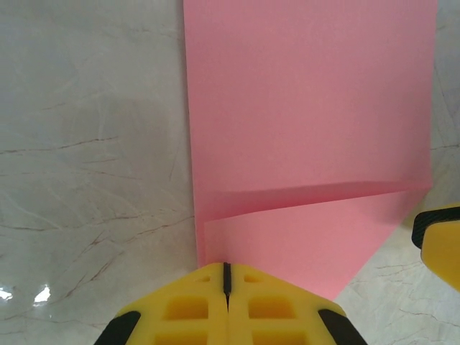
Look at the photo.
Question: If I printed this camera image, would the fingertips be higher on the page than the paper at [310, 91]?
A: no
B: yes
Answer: A

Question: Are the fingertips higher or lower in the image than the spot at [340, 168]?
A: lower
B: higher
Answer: A

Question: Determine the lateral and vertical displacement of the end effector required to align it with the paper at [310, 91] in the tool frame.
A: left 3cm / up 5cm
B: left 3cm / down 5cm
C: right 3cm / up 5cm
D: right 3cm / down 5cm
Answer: C

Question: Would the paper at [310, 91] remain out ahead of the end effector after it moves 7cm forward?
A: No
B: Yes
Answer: A

